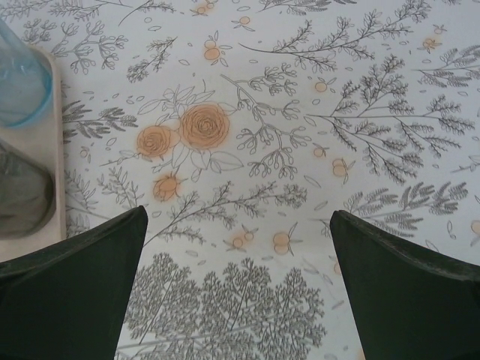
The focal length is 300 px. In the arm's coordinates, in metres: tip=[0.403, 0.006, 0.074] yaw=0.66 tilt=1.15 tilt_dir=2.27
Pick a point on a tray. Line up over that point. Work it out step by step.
Tray: at (39, 140)
Spot straight below the gripper: (246, 230)
Offset right in the image ≈ -0.163 m
Offset up in the image ≈ 0.069 m
Image right, in the arm's axes = (cos(yaw), sin(yaw)) = (cos(0.66), sin(0.66)) = (0.790, 0.613)
Image up, in the arm's axes = (-sin(yaw), cos(yaw)) = (-0.613, 0.790)
Move = offset right × image right + offset up × image up = -0.163 × (0.790, 0.613) + 0.069 × (-0.613, 0.790) = (-0.171, -0.045) m
New position = tip + move = (0.403, 0.006) + (-0.171, -0.045) = (0.232, -0.039) m
Length of the move = √((-0.171)² + (-0.045)²) = 0.177 m
Lined up before moving (within 0.02 m)? 0.177 ≥ 0.02, so no
